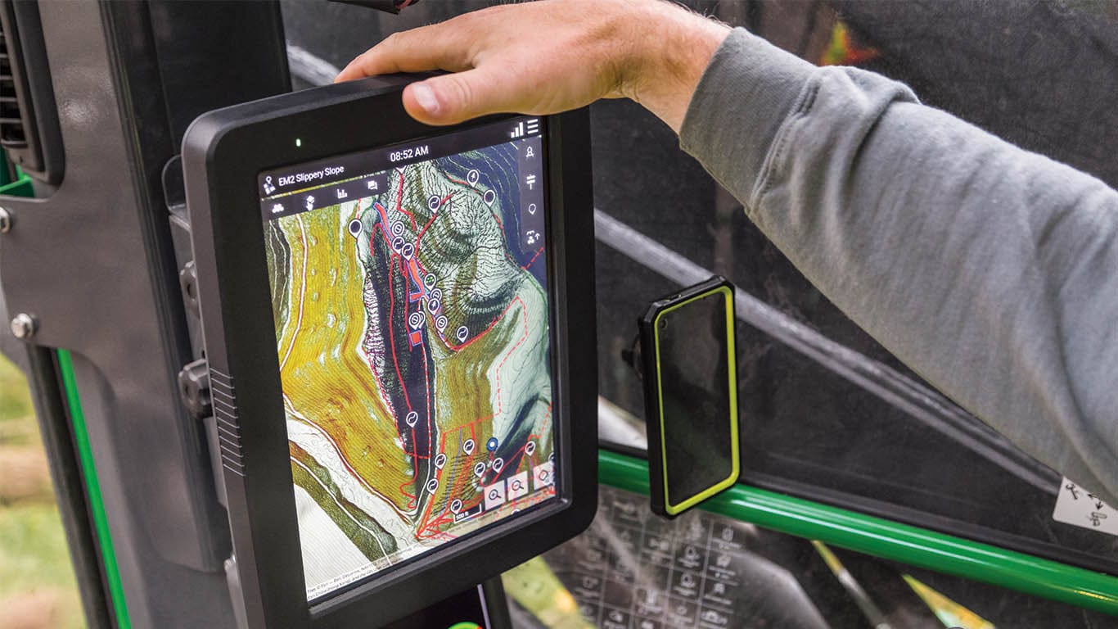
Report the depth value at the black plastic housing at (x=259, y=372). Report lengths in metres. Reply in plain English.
It's 0.90 meters away.

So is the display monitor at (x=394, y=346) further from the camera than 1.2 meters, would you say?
no

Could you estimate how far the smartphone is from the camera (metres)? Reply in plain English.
1.23 meters, roughly.

